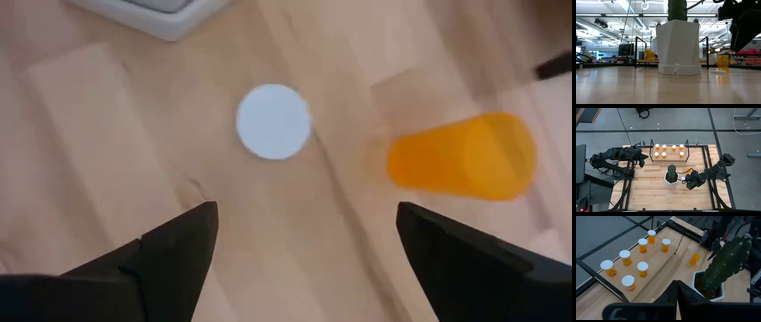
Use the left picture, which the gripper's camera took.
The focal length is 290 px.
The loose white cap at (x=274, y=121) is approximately 4.6 centimetres in width.
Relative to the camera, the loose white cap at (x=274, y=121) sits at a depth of 17.7 centimetres.
